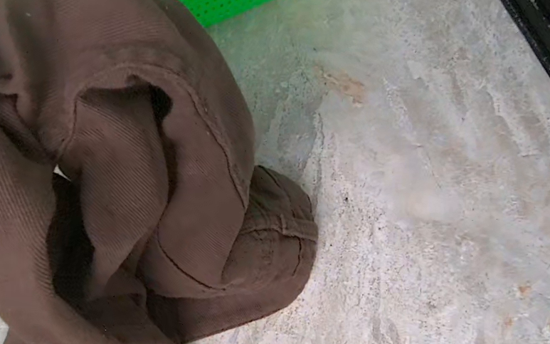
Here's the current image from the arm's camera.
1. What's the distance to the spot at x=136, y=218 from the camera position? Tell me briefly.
It's 9.0 in away.
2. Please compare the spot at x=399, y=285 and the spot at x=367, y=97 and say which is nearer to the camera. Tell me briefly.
I'd say the spot at x=399, y=285.
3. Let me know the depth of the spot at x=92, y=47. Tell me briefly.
About 8.0 in.
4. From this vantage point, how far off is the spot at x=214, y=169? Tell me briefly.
Depth: 9.4 in.
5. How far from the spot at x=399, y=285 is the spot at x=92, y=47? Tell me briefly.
Around 10.2 in.
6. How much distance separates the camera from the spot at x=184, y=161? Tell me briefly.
Close to 9.3 in.
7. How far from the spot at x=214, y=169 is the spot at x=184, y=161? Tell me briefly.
Close to 0.6 in.
